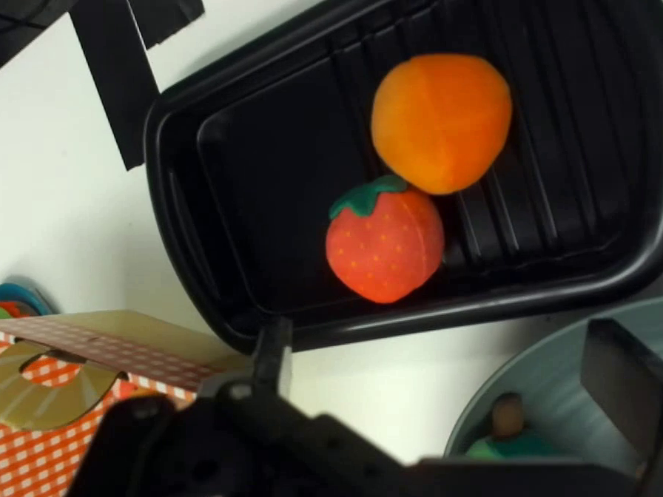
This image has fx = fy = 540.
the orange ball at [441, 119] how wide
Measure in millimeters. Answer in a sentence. A gripper closing on the orange ball at [441, 119] needs an opening of about 52mm.
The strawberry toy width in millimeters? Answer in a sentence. A gripper closing on the strawberry toy needs an opening of about 50mm.
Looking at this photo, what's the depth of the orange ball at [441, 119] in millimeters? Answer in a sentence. The orange ball at [441, 119] appears at a camera distance of 198mm.
